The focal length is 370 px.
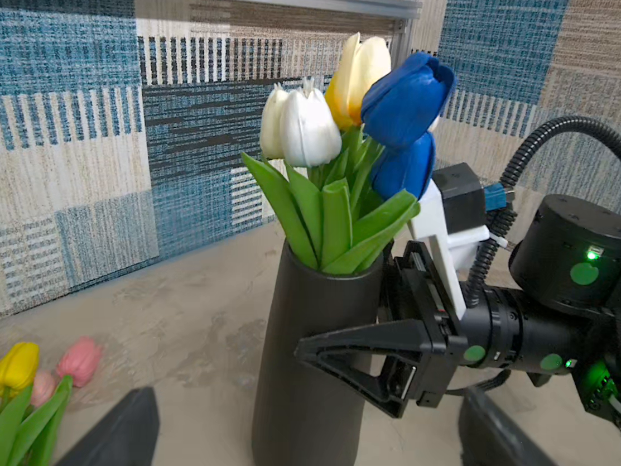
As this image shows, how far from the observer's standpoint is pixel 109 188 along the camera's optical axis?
531mm

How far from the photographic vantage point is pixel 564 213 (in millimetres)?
249

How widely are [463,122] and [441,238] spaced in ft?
2.083

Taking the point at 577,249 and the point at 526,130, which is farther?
the point at 526,130

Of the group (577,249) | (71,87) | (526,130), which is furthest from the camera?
(526,130)

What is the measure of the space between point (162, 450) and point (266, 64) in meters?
0.530

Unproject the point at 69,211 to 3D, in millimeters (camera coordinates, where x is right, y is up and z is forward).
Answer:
(-329, 29, 506)

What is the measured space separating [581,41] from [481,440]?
0.719 meters

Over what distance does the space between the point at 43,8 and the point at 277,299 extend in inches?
16.26

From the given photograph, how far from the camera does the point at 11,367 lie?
1.130 feet

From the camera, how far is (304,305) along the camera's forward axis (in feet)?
0.820

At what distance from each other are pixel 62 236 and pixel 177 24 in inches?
12.46

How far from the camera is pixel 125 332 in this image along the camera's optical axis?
47.3 centimetres

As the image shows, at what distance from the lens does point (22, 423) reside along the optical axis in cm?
33.2

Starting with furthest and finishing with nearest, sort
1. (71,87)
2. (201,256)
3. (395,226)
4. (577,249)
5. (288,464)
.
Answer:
1. (201,256)
2. (71,87)
3. (288,464)
4. (577,249)
5. (395,226)

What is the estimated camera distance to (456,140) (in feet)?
2.618

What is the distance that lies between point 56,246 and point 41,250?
0.059 feet

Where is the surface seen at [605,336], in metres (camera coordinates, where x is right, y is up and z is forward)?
(0.196, -0.063, 0.259)

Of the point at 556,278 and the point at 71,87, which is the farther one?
the point at 71,87

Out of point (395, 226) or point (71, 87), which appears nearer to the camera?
point (395, 226)

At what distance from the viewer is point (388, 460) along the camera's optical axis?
376mm

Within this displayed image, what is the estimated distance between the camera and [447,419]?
1.369 feet

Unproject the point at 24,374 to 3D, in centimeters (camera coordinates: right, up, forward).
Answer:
(-25.8, -11.7, 34.8)
